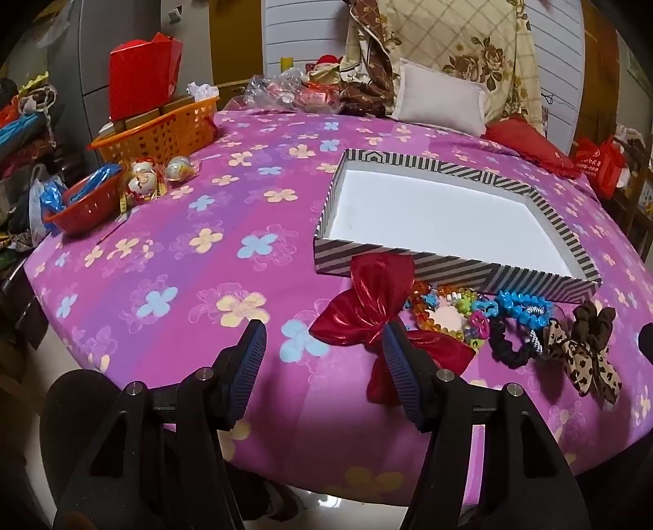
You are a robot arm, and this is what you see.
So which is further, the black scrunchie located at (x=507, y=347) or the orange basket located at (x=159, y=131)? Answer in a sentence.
That would be the orange basket.
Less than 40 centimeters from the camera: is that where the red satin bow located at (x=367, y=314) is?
Yes
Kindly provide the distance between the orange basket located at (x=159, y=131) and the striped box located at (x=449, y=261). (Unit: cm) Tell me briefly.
approx 50.9 centimeters
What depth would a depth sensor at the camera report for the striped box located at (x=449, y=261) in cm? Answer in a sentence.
I'd estimate 17.2 centimeters.
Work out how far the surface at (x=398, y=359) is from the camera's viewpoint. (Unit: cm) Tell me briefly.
Roughly 9.3 centimeters from the viewpoint.
